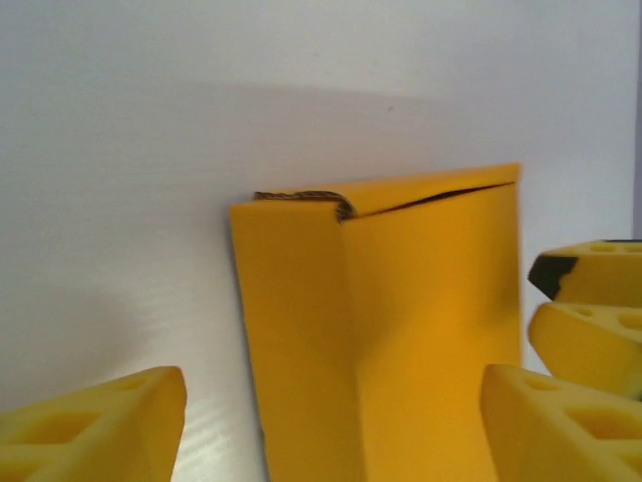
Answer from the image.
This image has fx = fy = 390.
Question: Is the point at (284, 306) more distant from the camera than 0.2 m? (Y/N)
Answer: N

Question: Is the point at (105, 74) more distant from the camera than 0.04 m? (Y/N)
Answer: Y

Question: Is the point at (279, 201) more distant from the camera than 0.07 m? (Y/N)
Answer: Y

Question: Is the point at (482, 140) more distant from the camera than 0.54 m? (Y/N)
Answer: N

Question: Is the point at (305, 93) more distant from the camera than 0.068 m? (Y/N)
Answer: Y

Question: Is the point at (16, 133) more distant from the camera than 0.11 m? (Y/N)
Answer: N

